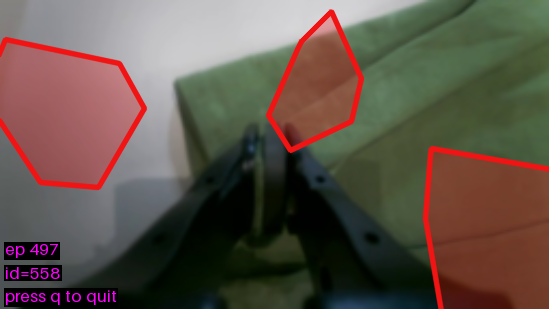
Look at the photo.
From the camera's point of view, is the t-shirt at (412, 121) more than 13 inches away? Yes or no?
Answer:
No
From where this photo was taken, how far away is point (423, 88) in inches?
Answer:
Approximately 5.9 inches
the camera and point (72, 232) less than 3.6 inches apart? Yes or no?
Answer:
No
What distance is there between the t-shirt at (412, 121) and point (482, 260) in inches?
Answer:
Approximately 4.3 inches
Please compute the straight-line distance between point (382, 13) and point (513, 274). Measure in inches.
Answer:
Approximately 7.6 inches
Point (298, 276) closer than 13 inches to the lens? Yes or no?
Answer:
Yes
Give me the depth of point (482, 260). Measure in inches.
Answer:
Approximately 6.9 inches
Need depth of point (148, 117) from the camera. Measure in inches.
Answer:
Approximately 6.5 inches
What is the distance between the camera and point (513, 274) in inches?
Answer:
Approximately 7.0 inches
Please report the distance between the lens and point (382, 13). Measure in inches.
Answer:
Approximately 6.1 inches
